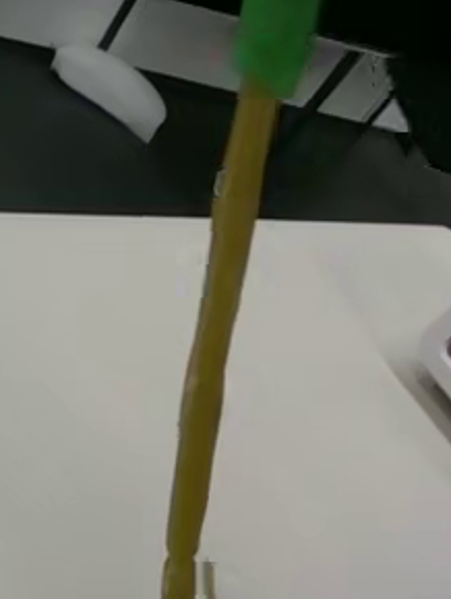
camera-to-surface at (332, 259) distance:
0.82 m
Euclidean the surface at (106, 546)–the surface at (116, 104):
2.08 m
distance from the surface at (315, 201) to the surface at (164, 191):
0.75 m
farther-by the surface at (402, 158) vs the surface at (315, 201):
0.84 m
